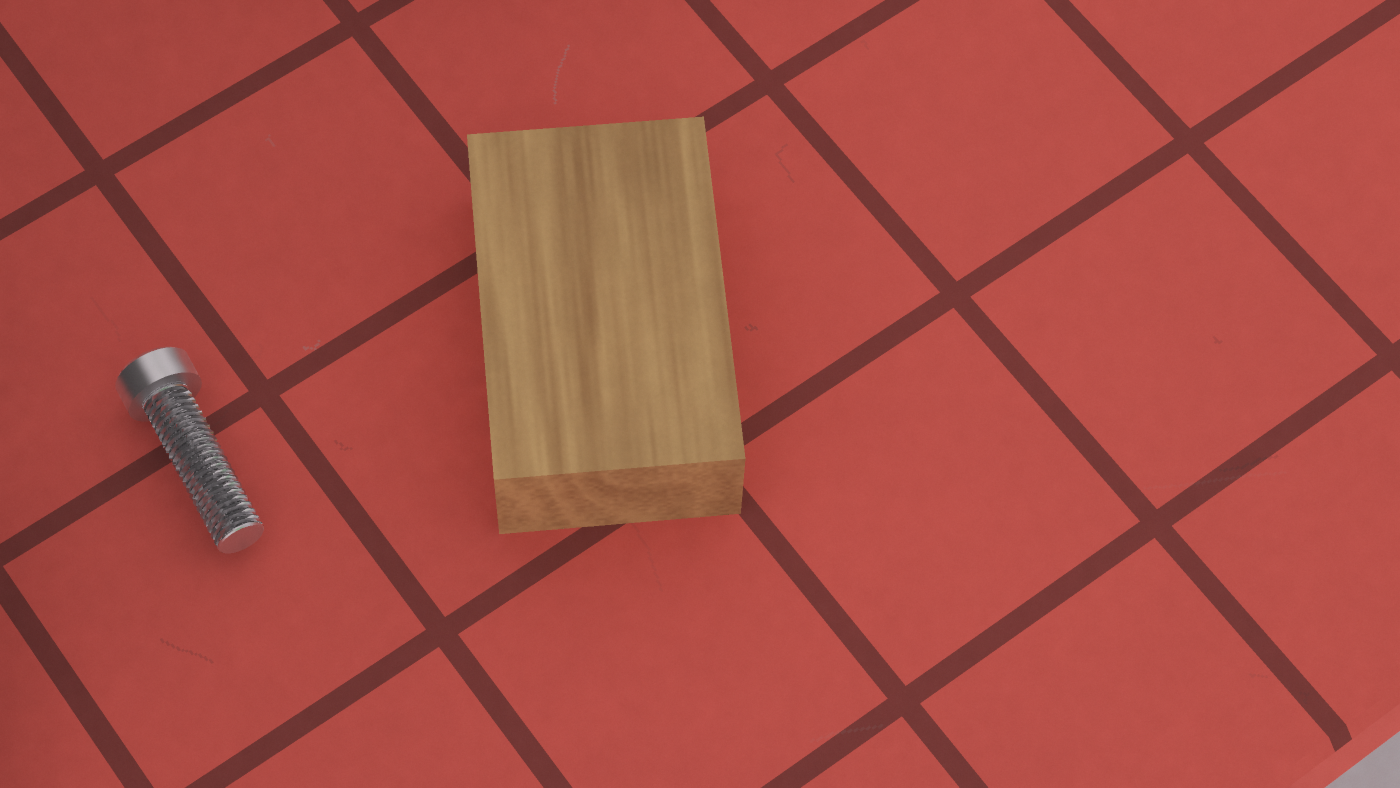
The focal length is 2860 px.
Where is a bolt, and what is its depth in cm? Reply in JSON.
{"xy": [189, 442], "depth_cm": 44.0}
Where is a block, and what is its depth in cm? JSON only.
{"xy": [604, 326], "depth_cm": 43.9}
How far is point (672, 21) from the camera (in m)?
0.49
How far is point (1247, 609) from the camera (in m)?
0.44
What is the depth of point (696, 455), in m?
0.43
